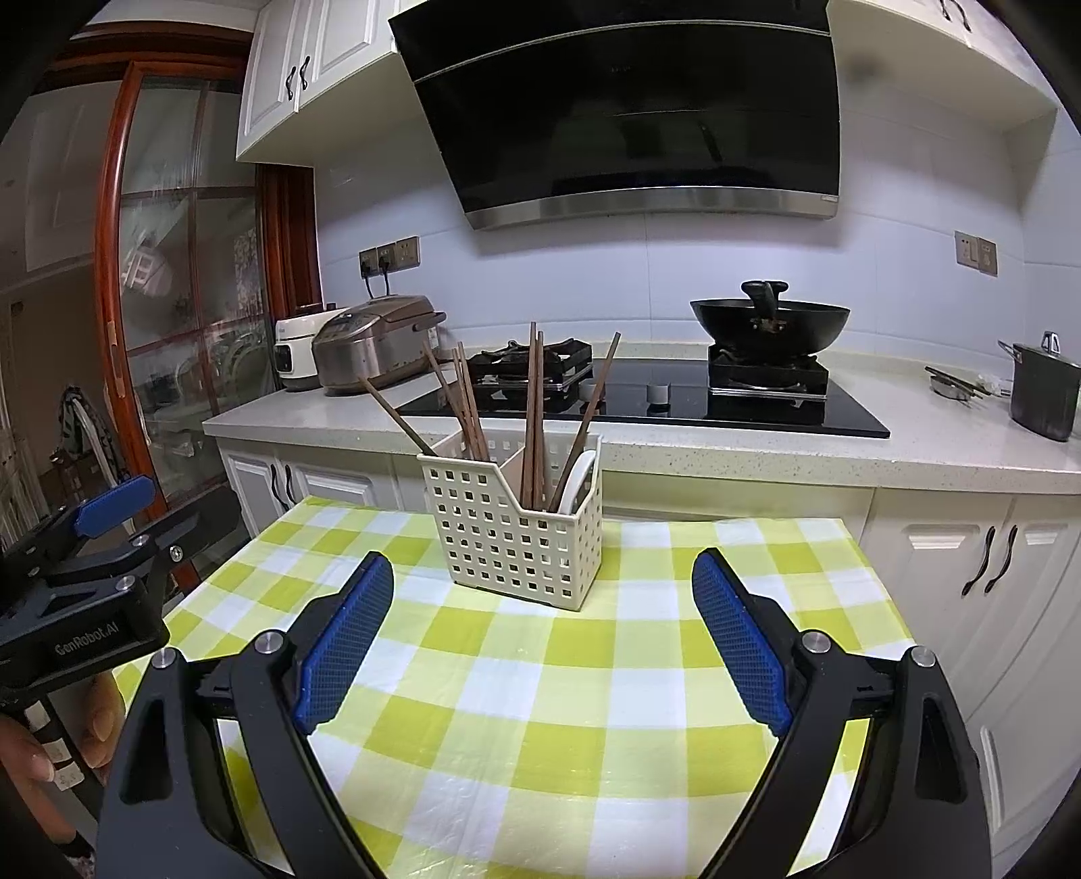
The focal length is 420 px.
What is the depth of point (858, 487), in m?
0.41
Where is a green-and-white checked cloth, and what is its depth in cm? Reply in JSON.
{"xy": [500, 737], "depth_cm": 24.4}
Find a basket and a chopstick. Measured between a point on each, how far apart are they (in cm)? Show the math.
Basket: pixel (505, 548), depth ≈ 36.5 cm
Chopstick: pixel (594, 401), depth ≈ 37.2 cm
Offset across the image ≈ 15.4 cm
Depth offset = 37.2 - 36.5 = 0.7 cm
Total distance = √(offset across the image² + depth offset²) = √(15.4² + 0.7²) = 15.4 cm
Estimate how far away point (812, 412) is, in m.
0.53
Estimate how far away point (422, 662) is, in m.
0.32
